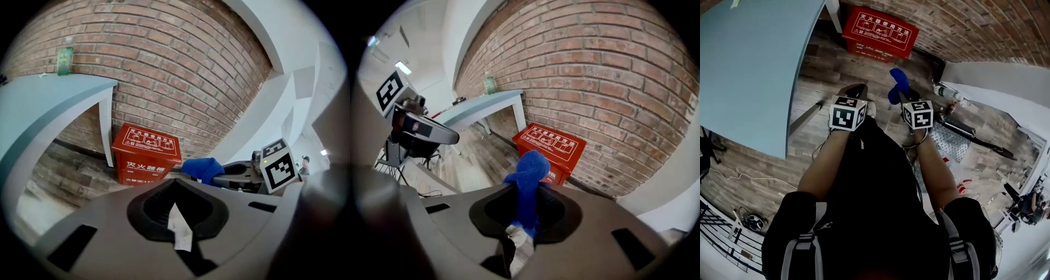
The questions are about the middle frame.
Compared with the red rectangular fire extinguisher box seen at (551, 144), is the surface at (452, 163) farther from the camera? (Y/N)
Y.

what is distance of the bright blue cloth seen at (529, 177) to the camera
Around 3.5 inches.

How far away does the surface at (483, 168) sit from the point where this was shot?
Around 40.0 inches.

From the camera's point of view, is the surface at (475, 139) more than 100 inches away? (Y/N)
N.

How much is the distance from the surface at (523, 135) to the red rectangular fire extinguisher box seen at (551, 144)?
Around 6.6 inches.

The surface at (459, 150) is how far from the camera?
Around 57.0 inches.

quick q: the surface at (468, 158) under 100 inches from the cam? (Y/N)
Y.

